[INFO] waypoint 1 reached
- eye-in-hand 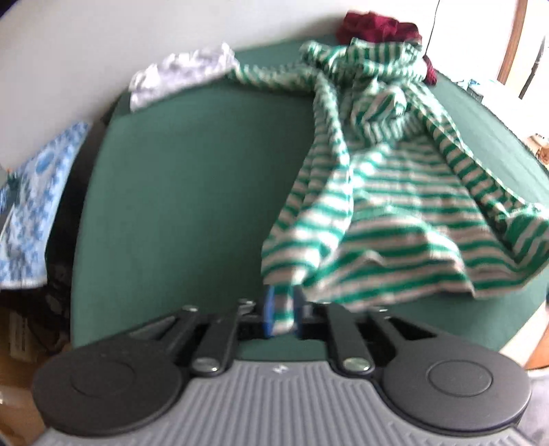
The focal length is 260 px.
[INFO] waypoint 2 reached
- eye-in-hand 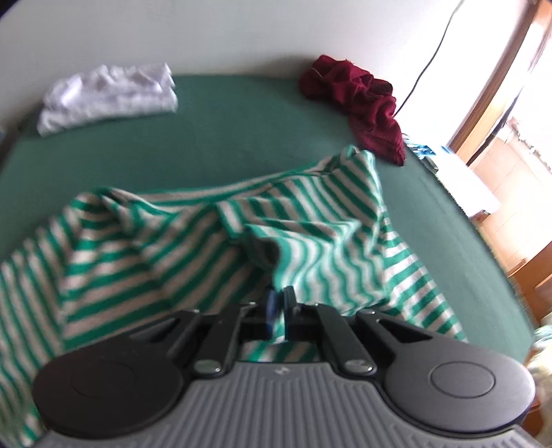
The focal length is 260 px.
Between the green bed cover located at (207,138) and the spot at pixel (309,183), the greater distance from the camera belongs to the green bed cover located at (207,138).
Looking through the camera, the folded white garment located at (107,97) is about three hundred one millimetres away.
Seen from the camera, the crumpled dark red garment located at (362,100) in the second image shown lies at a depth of five hundred twenty-five millimetres.
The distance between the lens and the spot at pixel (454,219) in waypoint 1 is two hundred twenty-one millimetres.
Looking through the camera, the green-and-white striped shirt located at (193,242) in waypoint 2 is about two hundred fifteen millimetres away.
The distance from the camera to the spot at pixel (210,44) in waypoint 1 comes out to five hundred forty-three millimetres.
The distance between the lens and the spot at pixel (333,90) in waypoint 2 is five hundred eight millimetres.
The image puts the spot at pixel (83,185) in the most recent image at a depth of two hundred twenty-seven millimetres.
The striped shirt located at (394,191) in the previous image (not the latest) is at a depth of two hundred fifty-one millimetres.
